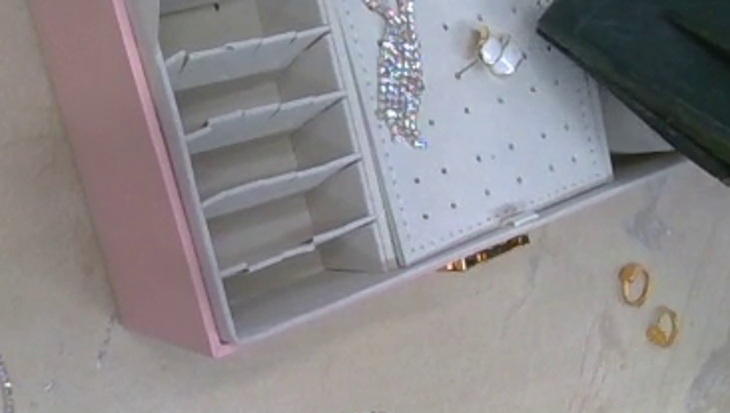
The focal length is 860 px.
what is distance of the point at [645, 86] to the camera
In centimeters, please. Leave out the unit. 28.8
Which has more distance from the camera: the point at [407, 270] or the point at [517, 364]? point at [517, 364]
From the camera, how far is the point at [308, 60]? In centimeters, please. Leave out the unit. 27.1
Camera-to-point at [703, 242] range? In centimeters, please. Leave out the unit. 50.4
